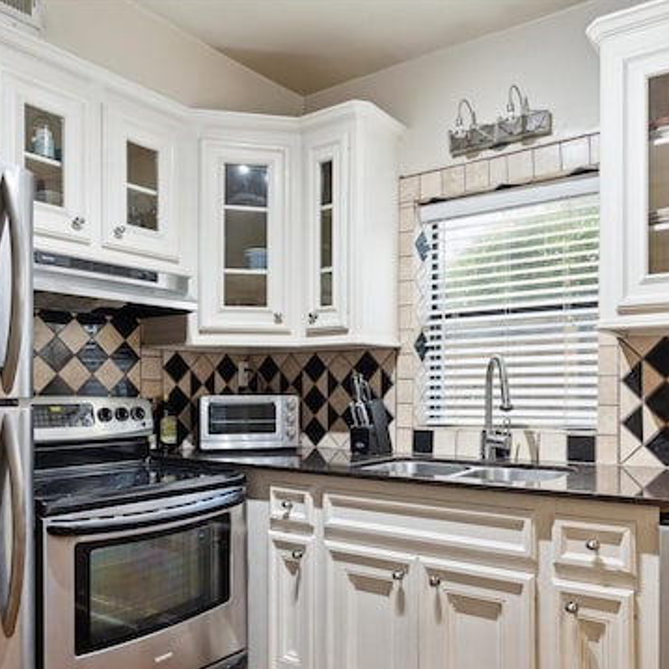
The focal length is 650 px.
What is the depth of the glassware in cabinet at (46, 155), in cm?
210.5
